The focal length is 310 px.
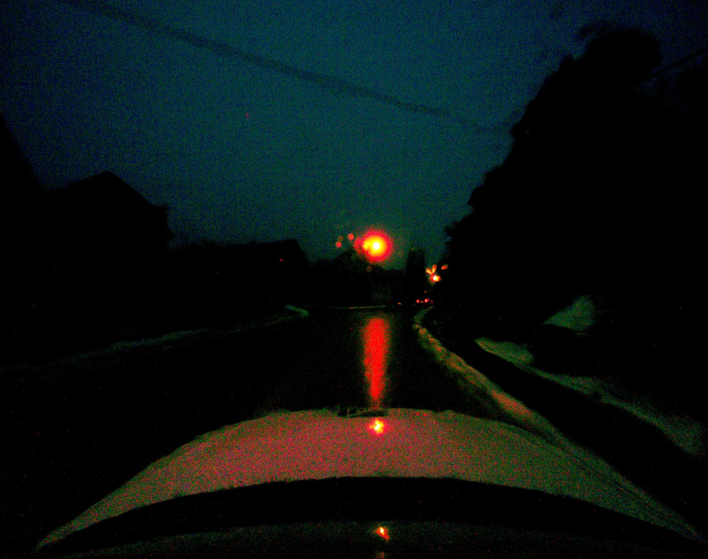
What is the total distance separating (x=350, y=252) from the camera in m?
53.1

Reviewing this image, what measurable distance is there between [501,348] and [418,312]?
18508 millimetres

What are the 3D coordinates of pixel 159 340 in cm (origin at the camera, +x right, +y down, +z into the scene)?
(-612, 189, 967)

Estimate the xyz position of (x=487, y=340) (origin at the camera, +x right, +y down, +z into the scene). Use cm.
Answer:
(409, 183, 922)

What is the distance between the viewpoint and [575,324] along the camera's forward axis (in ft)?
18.2

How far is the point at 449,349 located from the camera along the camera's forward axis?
8005mm

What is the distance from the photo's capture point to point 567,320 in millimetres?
5803

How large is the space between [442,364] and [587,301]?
292cm

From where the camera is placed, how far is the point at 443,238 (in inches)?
436

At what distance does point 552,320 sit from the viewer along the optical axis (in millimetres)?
6187

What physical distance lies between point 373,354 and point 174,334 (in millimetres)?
7400

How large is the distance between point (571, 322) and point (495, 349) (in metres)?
2.70

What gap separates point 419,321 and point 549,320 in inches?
418

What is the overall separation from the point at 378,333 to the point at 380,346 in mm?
3257

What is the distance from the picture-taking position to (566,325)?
566 cm

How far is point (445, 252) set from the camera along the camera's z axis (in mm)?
12249

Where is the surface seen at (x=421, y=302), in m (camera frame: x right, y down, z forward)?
(10.40, 3.42, 46.76)

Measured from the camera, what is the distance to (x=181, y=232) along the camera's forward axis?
12.9 m
